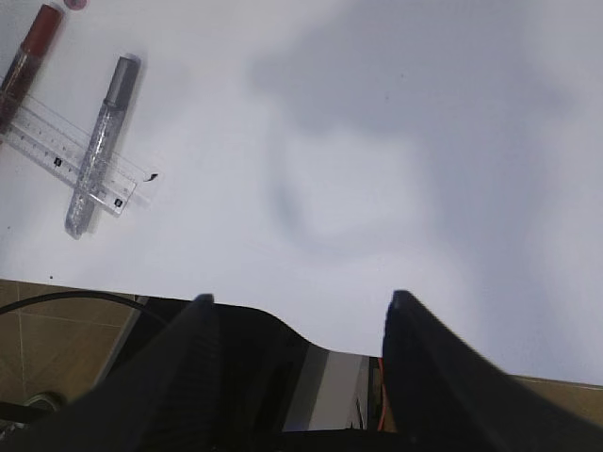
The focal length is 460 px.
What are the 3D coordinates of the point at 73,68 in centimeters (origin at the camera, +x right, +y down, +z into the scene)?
(-15.5, -9.5, 31.6)

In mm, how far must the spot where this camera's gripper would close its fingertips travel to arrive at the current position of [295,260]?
194

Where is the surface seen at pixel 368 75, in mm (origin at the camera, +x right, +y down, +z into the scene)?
(41, -82, 287)

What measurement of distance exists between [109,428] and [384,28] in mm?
268

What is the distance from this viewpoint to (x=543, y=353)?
0.300 m

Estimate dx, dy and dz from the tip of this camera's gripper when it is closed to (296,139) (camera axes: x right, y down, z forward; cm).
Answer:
(-0.3, -7.0, 18.0)

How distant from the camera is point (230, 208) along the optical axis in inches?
12.43

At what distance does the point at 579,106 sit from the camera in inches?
10.70

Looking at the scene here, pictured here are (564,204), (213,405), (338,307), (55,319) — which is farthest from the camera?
(55,319)

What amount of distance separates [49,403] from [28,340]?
0.652 feet

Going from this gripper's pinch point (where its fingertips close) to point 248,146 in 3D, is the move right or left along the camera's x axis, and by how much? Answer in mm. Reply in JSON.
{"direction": "left", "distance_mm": 35}

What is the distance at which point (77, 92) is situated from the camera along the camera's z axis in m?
0.318

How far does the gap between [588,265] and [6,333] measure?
1.581m

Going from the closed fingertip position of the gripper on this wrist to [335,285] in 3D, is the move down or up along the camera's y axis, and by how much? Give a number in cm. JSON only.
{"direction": "down", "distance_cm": 2.8}

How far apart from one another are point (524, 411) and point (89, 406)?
65 mm

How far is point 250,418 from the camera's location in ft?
2.044

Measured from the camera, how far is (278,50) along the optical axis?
0.293m

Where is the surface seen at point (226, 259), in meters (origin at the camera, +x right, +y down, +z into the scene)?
(-0.054, 0.036, 0.322)

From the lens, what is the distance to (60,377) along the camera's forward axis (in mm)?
1395

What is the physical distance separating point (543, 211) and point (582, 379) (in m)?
0.113

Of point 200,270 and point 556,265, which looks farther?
point 200,270

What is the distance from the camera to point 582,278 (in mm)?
288

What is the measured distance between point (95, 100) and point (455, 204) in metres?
0.249

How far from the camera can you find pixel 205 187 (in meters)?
0.316

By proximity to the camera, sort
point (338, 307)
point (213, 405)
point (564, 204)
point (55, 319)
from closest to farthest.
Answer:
point (213, 405), point (564, 204), point (338, 307), point (55, 319)

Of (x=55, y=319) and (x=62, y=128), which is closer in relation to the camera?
(x=62, y=128)

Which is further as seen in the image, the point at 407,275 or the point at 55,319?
the point at 55,319
